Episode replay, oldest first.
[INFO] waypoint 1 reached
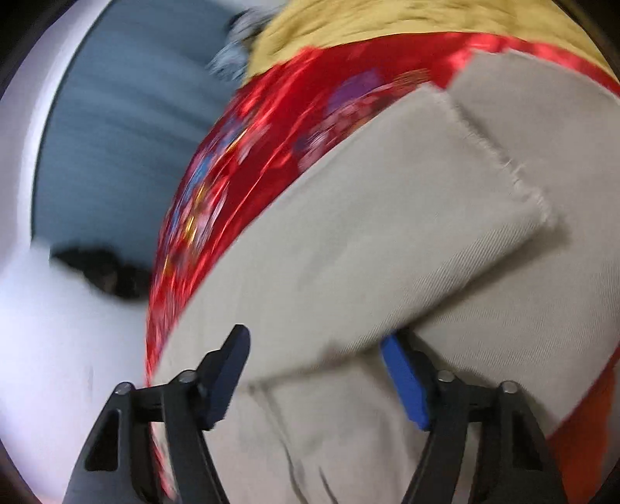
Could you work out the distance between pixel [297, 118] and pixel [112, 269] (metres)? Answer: ~2.93 m.
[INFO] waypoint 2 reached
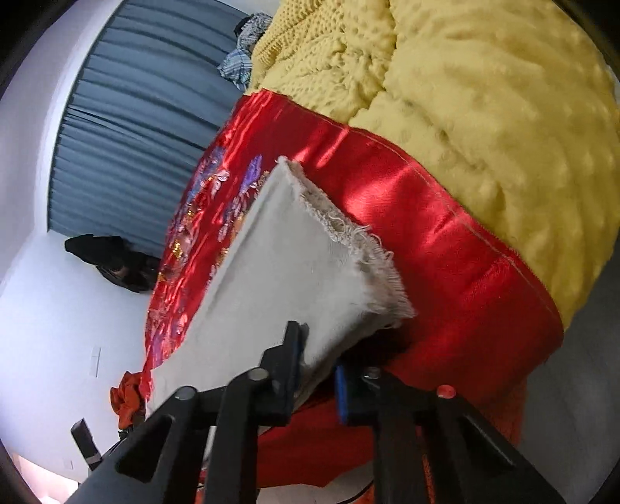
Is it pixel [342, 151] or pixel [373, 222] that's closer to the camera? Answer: Pixel [373, 222].
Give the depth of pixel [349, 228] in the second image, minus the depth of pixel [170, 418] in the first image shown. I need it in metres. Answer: 0.07 m.
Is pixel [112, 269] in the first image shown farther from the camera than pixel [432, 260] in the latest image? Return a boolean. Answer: True
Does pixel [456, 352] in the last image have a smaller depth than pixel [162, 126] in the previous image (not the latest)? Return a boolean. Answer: True
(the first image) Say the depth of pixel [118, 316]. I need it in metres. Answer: ~2.20 m.
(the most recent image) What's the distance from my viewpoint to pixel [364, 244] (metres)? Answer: ~0.11 m.
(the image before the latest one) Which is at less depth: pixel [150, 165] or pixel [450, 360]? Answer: Pixel [450, 360].
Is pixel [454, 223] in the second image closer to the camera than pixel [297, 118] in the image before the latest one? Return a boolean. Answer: True
